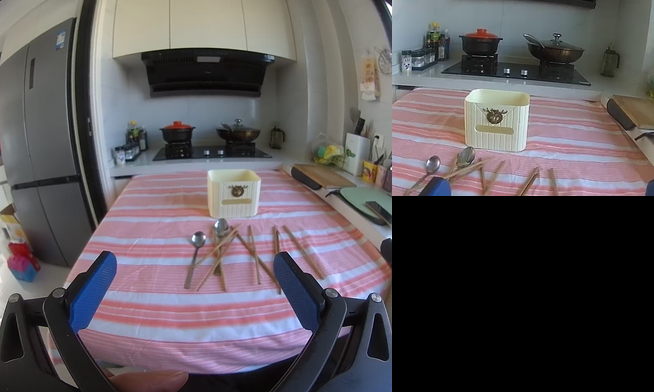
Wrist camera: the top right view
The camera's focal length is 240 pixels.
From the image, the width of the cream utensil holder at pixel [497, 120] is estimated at 157mm.
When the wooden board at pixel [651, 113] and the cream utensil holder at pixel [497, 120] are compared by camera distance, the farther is the wooden board.
